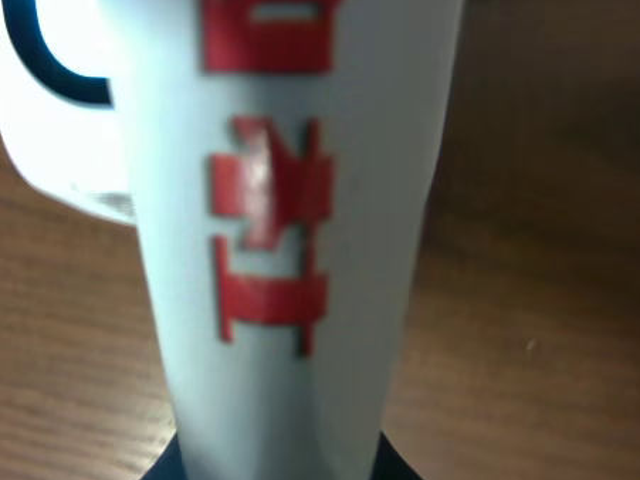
is pixel column 571, row 298 further away than 0.1 m from cam Answer: yes
Depth order question: does pixel column 457, row 357 come after pixel column 237, row 440 going away from the camera? Answer: yes
When you look at this photo, can you tell me which of the two, pixel column 31, row 91 or pixel column 524, row 466, is positioned farther away from the camera that took it? Answer: Pixel column 524, row 466 is farther.
What's the z-distance of pixel column 19, row 382 from the camera, in meters? Answer: Maybe 0.15 m.
Give the depth of pixel column 7, row 196 relative to the camera. Give it in meters. Answer: Looks like 0.15 m.
